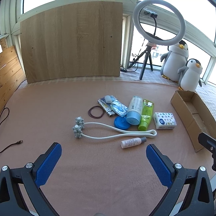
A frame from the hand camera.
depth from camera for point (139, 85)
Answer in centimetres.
That's 46.8 cm.
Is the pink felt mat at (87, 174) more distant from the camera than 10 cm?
yes
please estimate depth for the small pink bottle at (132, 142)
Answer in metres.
Maybe 0.250 m.
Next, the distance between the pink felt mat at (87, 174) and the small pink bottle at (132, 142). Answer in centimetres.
Straight line: 14.1 cm.
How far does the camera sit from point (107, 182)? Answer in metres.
Approximately 0.192 m.
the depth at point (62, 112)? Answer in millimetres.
About 334 mm.
